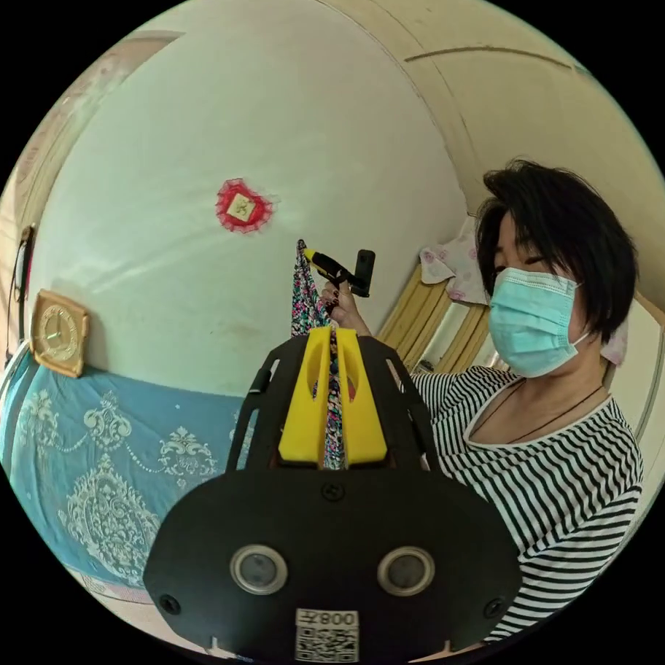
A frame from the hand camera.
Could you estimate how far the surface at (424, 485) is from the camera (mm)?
Roughly 46 mm

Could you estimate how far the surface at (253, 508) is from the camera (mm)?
Roughly 41 mm

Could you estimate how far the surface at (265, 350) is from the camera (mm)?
Roughly 1824 mm

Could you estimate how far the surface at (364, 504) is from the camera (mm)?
Roughly 43 mm

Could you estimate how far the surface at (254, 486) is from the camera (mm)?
Roughly 46 mm

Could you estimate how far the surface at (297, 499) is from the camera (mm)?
Roughly 44 mm

